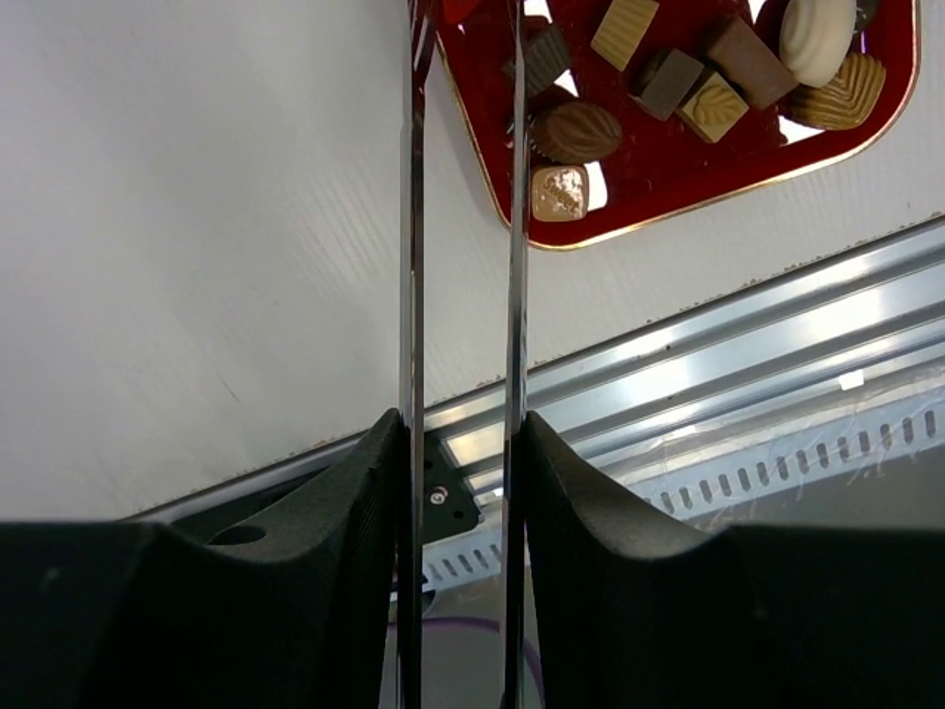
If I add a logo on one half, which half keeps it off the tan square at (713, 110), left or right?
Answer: left
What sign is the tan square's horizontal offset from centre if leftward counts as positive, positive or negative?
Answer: negative
